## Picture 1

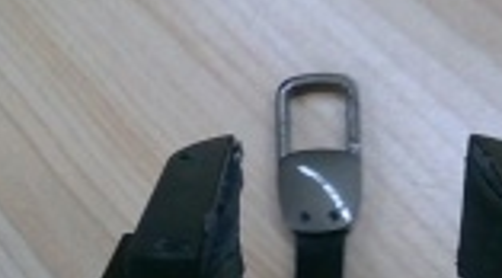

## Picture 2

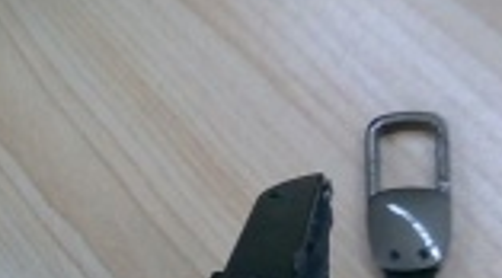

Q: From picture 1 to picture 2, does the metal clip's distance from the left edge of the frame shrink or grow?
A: grow
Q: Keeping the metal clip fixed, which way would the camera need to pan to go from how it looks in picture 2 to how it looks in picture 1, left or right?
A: right
